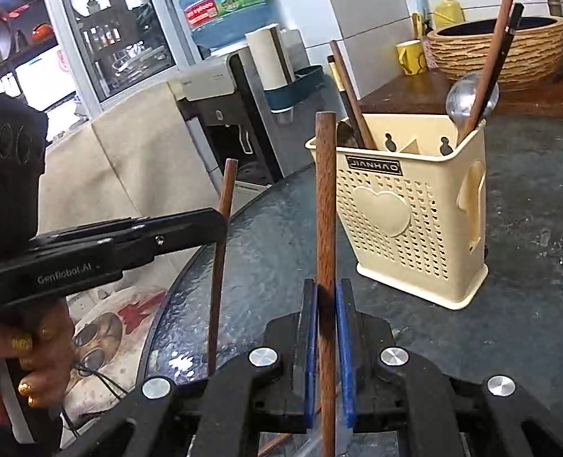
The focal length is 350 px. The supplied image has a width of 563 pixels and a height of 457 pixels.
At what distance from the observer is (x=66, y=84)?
96.88 inches

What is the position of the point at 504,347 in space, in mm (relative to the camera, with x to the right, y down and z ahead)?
(175, 101, 226)

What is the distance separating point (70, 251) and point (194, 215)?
73mm

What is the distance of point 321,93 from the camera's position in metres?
1.053

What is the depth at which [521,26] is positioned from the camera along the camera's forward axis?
682mm

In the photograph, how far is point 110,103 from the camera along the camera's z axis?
1006 millimetres

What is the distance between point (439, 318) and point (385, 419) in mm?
246

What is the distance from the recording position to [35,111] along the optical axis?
0.543 feet

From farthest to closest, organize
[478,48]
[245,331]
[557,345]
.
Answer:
[478,48] > [245,331] > [557,345]

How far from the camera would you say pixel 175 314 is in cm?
43.2

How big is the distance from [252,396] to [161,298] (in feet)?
2.132

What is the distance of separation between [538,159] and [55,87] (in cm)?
330.4

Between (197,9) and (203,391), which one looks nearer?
(203,391)

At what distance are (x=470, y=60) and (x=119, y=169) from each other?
1.050m

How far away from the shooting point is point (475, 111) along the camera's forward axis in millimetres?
198

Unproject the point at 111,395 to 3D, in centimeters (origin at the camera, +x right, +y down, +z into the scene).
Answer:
(-28.8, 28.0, 48.0)

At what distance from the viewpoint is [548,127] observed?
44.9cm

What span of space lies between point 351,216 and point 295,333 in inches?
9.29

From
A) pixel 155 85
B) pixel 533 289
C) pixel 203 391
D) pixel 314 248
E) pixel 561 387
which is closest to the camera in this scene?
pixel 203 391

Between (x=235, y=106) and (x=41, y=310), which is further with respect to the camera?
(x=235, y=106)

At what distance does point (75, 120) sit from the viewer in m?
0.980

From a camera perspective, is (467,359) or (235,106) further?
(235,106)

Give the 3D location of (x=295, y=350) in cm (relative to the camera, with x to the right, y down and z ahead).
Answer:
(0.3, 3.2, 8.6)
